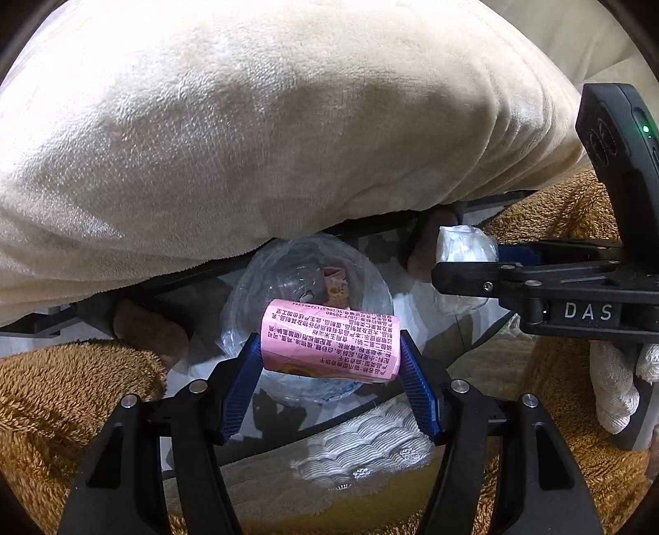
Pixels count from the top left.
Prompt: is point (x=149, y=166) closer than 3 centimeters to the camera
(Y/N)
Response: N

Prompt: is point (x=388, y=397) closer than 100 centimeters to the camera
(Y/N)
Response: Y

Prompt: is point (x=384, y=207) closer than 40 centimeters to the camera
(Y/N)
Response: Y

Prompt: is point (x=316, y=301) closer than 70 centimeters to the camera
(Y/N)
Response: Y

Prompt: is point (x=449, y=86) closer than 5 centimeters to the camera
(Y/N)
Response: N

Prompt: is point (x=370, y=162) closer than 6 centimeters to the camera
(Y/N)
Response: N

